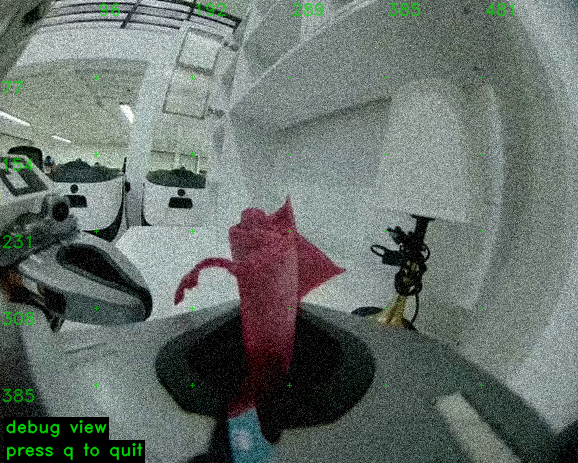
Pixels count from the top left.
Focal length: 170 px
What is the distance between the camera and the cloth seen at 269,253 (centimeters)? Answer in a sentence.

The camera sees the cloth seen at 269,253 at a depth of 8.5 centimeters.

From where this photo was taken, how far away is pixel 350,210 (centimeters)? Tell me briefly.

Looking through the camera, pixel 350,210 is about 43.0 centimeters away.

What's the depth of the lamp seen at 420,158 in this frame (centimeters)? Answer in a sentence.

The z-distance from the camera to the lamp seen at 420,158 is 14.6 centimeters.

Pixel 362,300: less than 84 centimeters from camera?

Yes.

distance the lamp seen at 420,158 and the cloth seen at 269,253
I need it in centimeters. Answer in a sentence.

The direct distance between the lamp seen at 420,158 and the cloth seen at 269,253 works out to 18.4 centimeters.

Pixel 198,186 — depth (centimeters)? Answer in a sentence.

In this image, the depth of pixel 198,186 is roughly 104.6 centimeters.

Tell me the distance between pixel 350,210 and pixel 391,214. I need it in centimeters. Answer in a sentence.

In the real scene, pixel 350,210 and pixel 391,214 are separated by 10.8 centimeters, point to point.

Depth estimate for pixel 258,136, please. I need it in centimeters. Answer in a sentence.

From where the picture was taken, pixel 258,136 is about 56.0 centimeters away.

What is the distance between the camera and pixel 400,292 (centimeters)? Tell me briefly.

The distance between the lens and pixel 400,292 is 21.7 centimeters.

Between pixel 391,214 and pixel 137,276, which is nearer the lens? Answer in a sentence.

The nearer to the camera, of pixel 137,276 and pixel 391,214, is pixel 137,276.

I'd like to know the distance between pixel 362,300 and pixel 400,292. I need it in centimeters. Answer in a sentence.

The actual distance between pixel 362,300 and pixel 400,292 is close to 16.4 centimeters.

